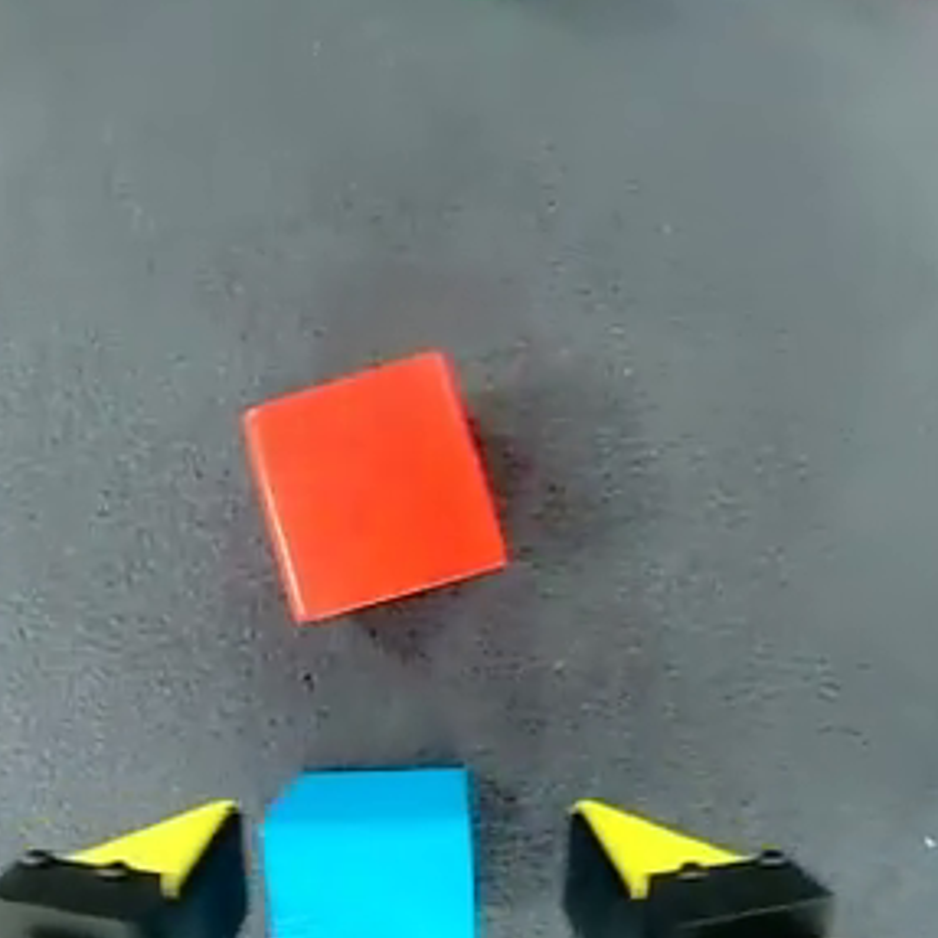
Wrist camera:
What does the red cube at pixel 377,485 measure across? I need it in centimetres. Number only.
2.9

Calculate the distance from the blue cube at pixel 370,884 to the red cube at pixel 377,485. I need it in centimetres. Number only.
5.2

